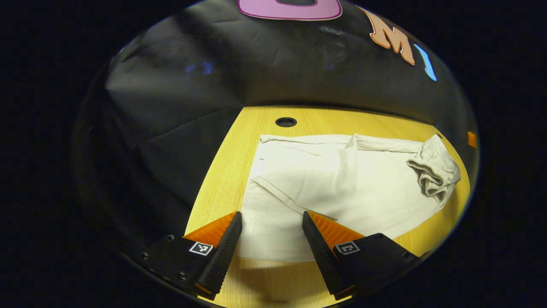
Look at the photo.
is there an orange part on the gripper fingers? yes, both gripper fingers have orange on them.
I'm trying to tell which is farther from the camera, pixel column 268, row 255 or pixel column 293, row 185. Pixel column 293, row 185.
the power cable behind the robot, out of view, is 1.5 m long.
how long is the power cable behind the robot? 1.5 m
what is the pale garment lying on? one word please table
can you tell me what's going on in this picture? two black and orange gripper fingers are over an off-white garment spread on a light wooden table, with a dark backdrop and some colourful letters behind it.
